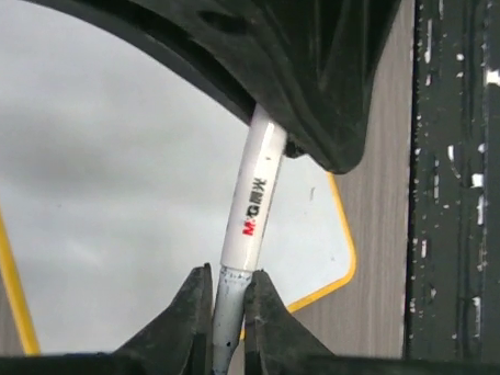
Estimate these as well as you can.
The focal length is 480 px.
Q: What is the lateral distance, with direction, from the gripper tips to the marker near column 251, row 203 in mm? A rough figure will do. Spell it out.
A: right: seven millimetres
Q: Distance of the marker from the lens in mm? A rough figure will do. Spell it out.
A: one hundred twenty-two millimetres
